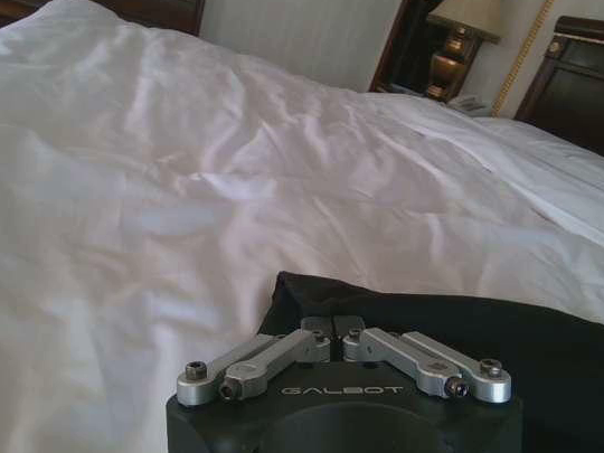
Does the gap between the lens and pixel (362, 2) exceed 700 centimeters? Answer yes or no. No
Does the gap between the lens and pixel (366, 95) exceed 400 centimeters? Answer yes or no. No
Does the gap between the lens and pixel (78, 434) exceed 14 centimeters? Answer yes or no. Yes
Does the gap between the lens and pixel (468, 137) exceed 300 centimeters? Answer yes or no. No
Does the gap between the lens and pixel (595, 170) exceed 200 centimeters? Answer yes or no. No
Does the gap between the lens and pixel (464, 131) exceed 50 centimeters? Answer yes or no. Yes
